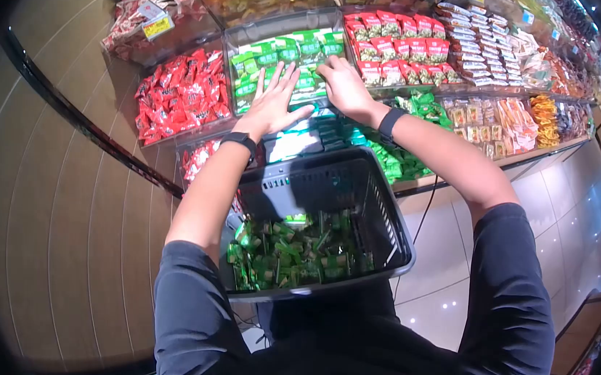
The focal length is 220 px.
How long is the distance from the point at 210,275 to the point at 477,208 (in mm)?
335

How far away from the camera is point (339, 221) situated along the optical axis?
0.668 meters

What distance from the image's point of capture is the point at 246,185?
614 mm

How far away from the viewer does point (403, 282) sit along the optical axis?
101.1 cm

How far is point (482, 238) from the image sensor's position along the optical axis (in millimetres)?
191

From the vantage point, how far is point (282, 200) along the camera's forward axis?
643 millimetres

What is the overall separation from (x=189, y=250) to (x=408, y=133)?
13.24 inches

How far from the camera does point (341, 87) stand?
377 millimetres

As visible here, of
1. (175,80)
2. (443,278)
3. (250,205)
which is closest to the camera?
(175,80)

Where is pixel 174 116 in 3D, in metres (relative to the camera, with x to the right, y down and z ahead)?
(-0.314, -0.173, 0.470)

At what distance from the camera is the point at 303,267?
0.580m

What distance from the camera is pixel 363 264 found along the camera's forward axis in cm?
56.2

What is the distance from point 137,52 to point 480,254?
2.678ft

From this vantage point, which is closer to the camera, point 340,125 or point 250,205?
point 340,125

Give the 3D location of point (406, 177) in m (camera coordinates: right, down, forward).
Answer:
(0.312, -0.028, 0.609)

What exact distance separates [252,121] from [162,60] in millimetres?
409

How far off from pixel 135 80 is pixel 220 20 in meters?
0.301

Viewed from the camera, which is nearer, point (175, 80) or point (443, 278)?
point (175, 80)

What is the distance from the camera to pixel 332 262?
560 millimetres

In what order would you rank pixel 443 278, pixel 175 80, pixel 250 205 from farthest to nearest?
pixel 443 278 > pixel 250 205 > pixel 175 80

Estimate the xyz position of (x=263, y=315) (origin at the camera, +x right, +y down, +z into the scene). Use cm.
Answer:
(-11.1, 37.5, 57.3)

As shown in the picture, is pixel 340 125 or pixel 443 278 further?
pixel 443 278

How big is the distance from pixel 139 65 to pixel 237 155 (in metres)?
0.520
